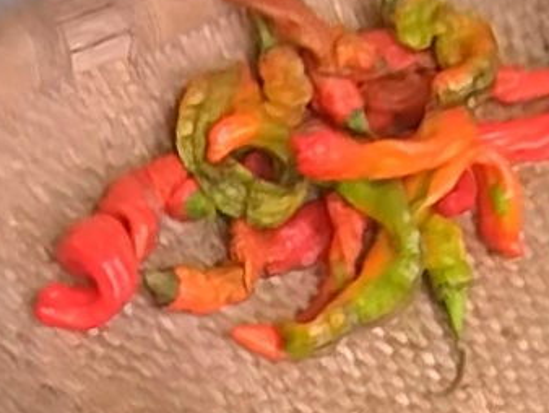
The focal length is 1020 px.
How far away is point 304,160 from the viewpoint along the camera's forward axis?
0.452 m

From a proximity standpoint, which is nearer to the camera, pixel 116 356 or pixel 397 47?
pixel 116 356

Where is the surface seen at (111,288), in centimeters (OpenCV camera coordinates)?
(-6.8, 3.4, 41.9)

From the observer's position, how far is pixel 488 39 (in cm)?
53.9

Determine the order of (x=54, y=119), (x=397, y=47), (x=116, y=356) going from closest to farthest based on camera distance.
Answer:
(x=116, y=356) → (x=54, y=119) → (x=397, y=47)

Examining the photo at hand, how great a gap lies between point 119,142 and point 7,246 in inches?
3.21

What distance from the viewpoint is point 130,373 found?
1.400ft

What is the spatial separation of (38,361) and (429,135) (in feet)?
0.693

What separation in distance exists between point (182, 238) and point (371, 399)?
11.7 cm

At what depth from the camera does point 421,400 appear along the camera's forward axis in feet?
1.470

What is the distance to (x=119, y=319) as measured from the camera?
442 mm

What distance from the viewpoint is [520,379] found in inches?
18.17

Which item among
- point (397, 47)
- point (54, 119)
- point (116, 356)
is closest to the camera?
point (116, 356)

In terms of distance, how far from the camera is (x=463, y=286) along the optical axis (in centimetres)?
48.0

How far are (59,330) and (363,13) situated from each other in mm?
256

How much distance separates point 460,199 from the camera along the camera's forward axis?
510 mm

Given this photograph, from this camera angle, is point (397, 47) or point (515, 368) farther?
point (397, 47)

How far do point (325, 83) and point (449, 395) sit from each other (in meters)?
0.168

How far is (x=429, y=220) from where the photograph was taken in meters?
0.501

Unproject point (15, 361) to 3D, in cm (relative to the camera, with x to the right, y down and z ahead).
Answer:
(-10.5, 6.3, 40.4)

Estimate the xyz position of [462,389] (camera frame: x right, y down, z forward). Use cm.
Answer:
(8.4, 8.2, 45.4)

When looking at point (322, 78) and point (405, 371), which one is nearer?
point (405, 371)

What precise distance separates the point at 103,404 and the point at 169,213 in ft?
0.353
